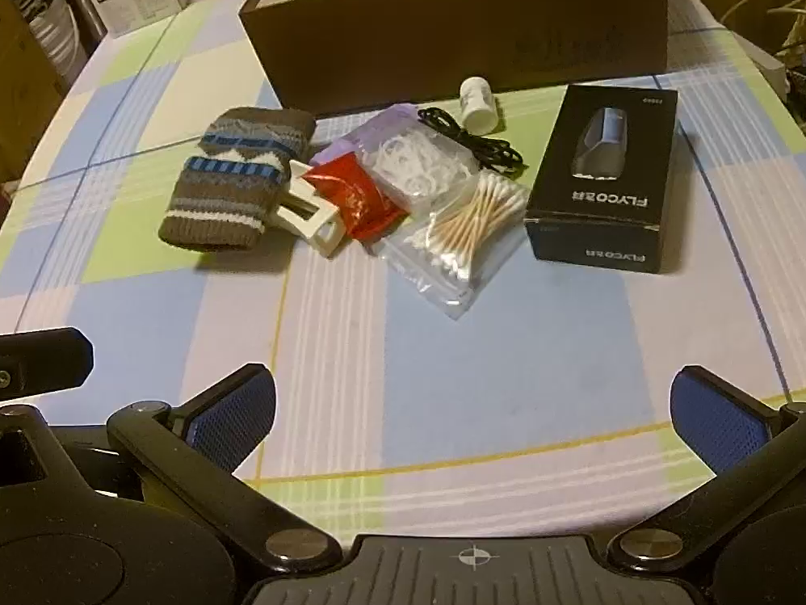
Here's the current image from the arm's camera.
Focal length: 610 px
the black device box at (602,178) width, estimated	7.7 cm
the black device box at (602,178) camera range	35.0 cm
